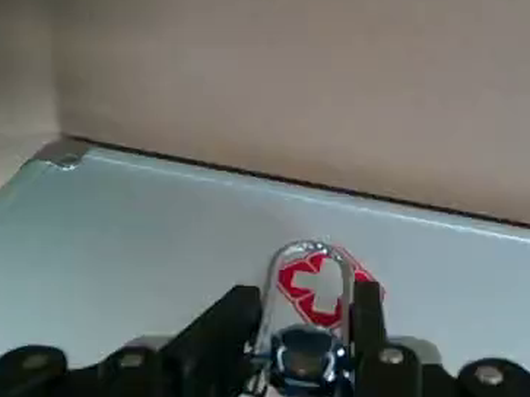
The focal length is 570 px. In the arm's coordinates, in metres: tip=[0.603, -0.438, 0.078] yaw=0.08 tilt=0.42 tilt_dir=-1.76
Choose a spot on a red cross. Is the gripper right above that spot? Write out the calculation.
Red cross: at (317, 286)
Going straight down, the gripper lands at: (304, 309)
Gap right in the image ≈ 0.001 m
Gap up in the image ≈ -0.007 m, ignoring height (the point only appears above the landing spot because of the viewpoint)
Image right, in the arm's axes = (cos(yaw), sin(yaw)) = (cos(0.08), sin(0.08)) = (0.997, 0.080)
Image up, in the arm's axes = (-sin(yaw), cos(yaw)) = (-0.080, 0.997)
Move = gap right × image right + gap up × image up = 0.001 × (0.997, 0.080) + (-0.007) × (-0.080, 0.997) = (0.002, -0.007) m
New position = tip + move = (0.603, -0.438) + (0.002, -0.007) = (0.605, -0.445) m
Length of the move = √(0.002² + (-0.007)²) = 0.007 m
Lined up (within 0.02 m)? 0.007 < 0.02, so yes
